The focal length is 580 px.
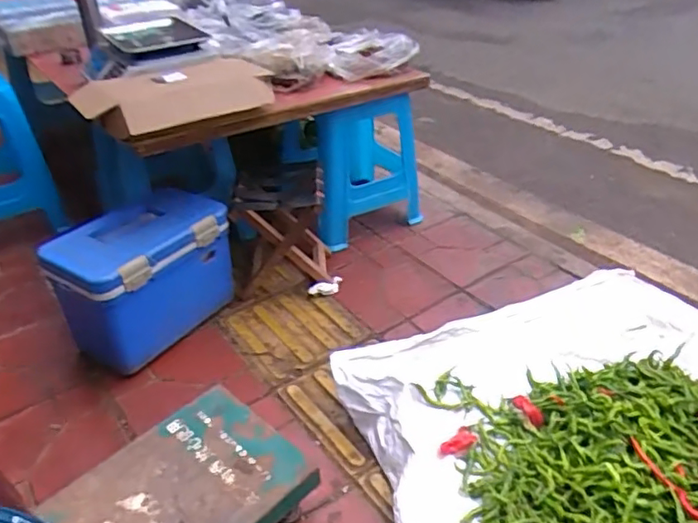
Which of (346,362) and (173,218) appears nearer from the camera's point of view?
(346,362)

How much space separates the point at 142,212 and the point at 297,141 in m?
0.649

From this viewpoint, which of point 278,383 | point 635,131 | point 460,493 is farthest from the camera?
point 635,131

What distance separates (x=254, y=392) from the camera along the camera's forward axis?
1257 mm

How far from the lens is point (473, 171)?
2.076 m

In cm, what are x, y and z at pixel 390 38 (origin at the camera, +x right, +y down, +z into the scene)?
(10.2, -54.9, 141.7)

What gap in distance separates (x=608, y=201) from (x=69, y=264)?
1.594 m

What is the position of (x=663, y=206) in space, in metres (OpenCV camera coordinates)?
(0.997, -0.174, 1.826)

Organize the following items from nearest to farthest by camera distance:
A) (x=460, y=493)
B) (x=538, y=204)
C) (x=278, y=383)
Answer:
(x=460, y=493) → (x=278, y=383) → (x=538, y=204)

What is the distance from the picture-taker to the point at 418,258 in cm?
159.6

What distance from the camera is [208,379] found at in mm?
1309

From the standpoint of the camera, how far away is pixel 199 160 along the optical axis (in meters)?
1.793

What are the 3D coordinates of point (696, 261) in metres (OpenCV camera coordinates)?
(1.043, 0.001, 1.728)

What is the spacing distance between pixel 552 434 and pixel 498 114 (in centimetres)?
148.8

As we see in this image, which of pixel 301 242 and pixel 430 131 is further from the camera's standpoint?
pixel 430 131

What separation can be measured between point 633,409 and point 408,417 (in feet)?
1.341

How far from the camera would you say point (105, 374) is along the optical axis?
1283mm

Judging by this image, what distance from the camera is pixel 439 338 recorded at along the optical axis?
130.2 centimetres

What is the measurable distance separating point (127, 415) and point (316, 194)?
647 mm

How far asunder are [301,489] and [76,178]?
5.018 ft

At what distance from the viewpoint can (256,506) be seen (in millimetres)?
910

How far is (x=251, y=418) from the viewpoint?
1.051 meters

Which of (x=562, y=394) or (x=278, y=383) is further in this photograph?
(x=278, y=383)
